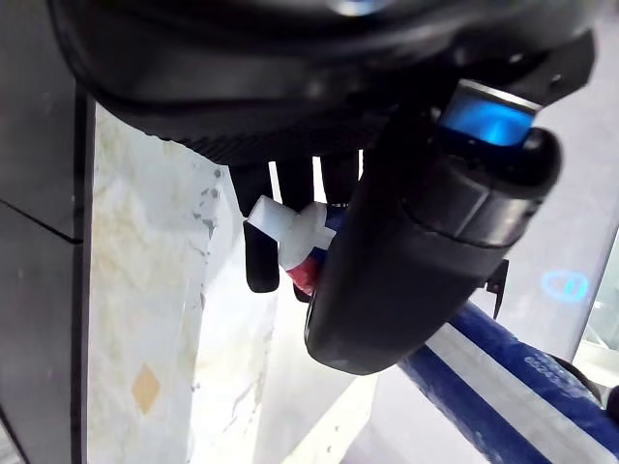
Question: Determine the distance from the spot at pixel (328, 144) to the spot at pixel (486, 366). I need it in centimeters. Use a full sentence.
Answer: The distance of the spot at pixel (328, 144) from the spot at pixel (486, 366) is about 7.1 centimeters.

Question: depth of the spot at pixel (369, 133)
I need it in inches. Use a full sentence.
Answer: Relative to the camera, the spot at pixel (369, 133) sits at a depth of 3.0 inches.

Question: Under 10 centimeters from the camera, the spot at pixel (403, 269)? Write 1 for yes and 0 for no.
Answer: 1

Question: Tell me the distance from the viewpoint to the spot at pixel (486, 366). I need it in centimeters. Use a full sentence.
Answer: The estimated depth of the spot at pixel (486, 366) from the camera is 7.4 centimeters.

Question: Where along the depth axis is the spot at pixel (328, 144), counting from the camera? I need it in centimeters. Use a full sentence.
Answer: The distance from the camera to the spot at pixel (328, 144) is 8.1 centimeters.

